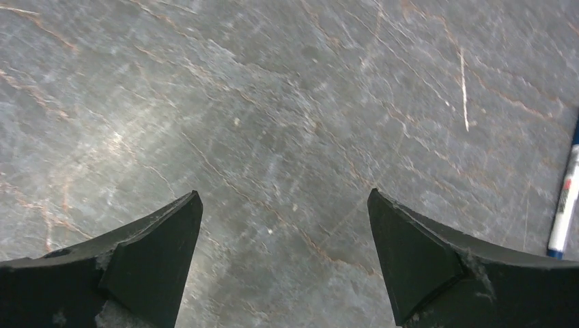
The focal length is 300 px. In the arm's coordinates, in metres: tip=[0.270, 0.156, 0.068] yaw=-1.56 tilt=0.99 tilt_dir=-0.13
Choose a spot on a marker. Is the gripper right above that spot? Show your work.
Marker: at (569, 190)
Going straight down, the gripper lands at: (268, 195)
Gap right in the image ≈ 0.257 m
Gap up in the image ≈ 0.003 m
Image right, in the arm's axes = (cos(yaw), sin(yaw)) = (cos(-1.56), sin(-1.56)) = (0.011, -1.000)
Image up, in the arm's axes = (-sin(yaw), cos(yaw)) = (1.000, 0.011)
Move = gap right × image right + gap up × image up = 0.257 × (0.011, -1.000) + 0.003 × (1.000, 0.011) = (0.006, -0.257) m
Target = tip + move = (0.270, 0.156) + (0.006, -0.257) = (0.276, -0.101) m
Length of the move = √(0.006² + (-0.257)²) = 0.257 m
Lined up (within 0.02 m)? 0.257 ≥ 0.02, so no
